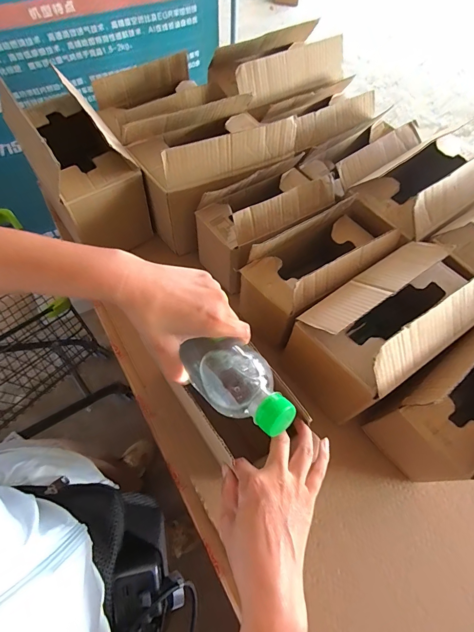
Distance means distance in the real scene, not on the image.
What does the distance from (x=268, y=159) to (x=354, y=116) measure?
21.0 centimetres

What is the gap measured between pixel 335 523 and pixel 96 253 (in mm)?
452

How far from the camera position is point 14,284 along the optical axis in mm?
280

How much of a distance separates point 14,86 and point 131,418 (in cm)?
106.3

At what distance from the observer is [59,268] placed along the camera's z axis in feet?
0.896

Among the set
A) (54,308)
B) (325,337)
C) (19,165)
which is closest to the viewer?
(325,337)

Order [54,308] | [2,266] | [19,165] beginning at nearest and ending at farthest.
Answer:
[2,266], [54,308], [19,165]

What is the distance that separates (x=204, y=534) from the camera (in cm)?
45.3

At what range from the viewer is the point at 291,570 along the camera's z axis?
0.264 metres

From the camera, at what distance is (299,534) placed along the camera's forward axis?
0.283 metres

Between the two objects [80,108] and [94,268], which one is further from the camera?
[80,108]

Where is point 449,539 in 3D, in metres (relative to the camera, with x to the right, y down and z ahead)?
(0.290, 0.304, 0.465)

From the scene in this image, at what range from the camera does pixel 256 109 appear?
0.604 m

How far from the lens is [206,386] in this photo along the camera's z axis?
12.25 inches

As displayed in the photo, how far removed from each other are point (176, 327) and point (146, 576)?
0.271m

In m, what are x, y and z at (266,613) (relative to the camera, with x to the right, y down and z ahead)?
(0.021, 0.215, 0.247)

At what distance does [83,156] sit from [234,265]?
0.369m

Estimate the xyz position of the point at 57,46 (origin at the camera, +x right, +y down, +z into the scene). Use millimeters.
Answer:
(-412, -619, 783)

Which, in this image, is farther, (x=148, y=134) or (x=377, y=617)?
(x=148, y=134)

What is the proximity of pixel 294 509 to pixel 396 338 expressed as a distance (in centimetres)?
20.0

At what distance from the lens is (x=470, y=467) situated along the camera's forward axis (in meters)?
0.375

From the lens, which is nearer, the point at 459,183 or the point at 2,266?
the point at 2,266

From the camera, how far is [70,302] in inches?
26.47
